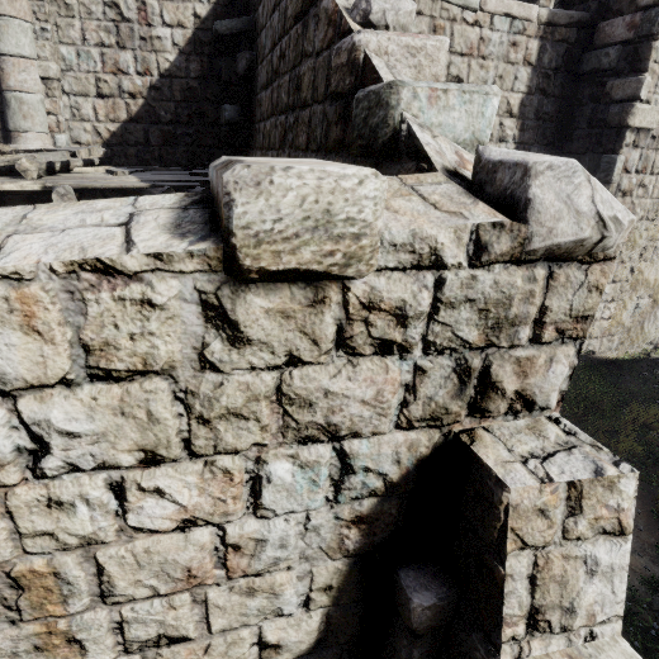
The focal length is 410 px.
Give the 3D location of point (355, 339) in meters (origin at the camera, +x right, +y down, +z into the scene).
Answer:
(0.12, 0.04, 1.98)

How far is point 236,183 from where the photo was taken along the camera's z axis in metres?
1.47

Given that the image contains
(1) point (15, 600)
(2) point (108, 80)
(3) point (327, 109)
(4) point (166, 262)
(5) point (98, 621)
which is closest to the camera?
(4) point (166, 262)

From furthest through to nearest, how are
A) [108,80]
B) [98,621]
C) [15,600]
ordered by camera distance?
[108,80]
[98,621]
[15,600]

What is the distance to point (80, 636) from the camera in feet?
7.29

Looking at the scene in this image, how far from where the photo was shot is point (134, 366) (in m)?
1.70

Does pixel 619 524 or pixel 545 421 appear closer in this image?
pixel 619 524

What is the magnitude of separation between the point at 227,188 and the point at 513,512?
79.5 inches

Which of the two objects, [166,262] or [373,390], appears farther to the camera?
[373,390]

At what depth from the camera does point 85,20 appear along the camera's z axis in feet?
26.4

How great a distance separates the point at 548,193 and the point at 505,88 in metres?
6.83

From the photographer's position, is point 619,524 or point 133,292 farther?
point 619,524

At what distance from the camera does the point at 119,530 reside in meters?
2.01

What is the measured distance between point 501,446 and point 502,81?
7381mm

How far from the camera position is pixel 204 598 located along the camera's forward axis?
2.39 metres

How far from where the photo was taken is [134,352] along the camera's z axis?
1.67m

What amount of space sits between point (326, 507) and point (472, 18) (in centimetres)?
778

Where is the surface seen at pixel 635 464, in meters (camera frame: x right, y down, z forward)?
(5.09, 2.25, 7.17)

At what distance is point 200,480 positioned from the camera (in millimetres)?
2043

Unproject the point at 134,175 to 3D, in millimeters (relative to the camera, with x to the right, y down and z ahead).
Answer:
(-3166, -2500, 6355)

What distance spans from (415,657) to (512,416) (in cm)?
170

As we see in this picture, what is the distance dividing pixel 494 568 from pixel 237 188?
2258 millimetres

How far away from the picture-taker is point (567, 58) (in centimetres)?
769
